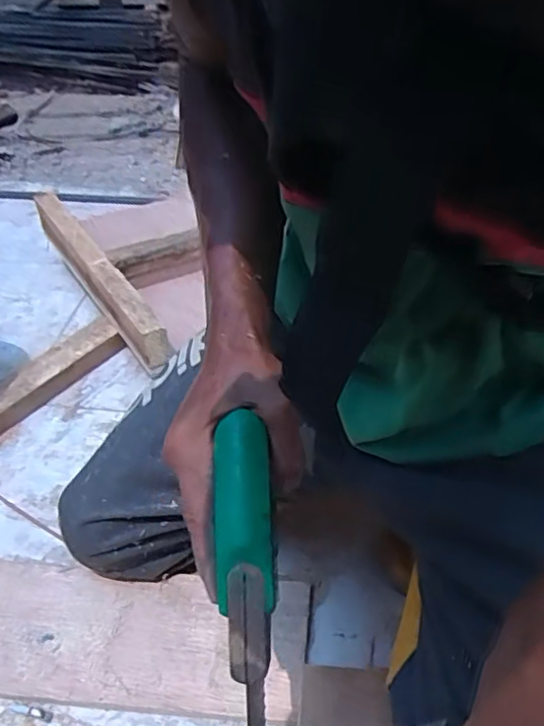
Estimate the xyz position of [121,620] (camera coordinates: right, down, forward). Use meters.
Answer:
(-0.157, 0.269, 0.584)

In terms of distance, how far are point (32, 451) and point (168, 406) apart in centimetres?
33.6

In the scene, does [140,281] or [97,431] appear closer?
[97,431]

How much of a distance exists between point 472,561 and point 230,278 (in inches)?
9.94

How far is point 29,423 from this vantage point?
84.2 cm

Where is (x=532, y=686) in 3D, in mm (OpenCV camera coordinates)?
(99, 123, 213)

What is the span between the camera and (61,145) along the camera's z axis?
1893 mm

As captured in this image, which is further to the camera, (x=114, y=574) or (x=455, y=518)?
(x=114, y=574)

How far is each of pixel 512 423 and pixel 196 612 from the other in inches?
14.36

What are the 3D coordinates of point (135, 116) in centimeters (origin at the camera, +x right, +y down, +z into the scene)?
(-43.4, -73.8, 206.9)

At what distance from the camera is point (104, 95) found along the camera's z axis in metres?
2.265

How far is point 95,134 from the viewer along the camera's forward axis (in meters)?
1.979

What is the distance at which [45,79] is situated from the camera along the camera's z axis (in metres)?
2.357

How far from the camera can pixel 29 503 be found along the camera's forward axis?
2.412ft

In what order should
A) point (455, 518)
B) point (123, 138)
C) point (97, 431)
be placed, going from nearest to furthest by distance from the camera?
1. point (455, 518)
2. point (97, 431)
3. point (123, 138)

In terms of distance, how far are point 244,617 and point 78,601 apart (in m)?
0.389

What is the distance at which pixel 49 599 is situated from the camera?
610mm

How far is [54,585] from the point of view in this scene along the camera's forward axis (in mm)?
625

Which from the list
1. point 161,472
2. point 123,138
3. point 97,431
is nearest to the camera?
point 161,472

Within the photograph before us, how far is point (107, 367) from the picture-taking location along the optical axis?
93.8 cm

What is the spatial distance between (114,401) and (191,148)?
52.6 centimetres

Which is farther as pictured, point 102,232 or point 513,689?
point 102,232

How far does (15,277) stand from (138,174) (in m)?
0.676
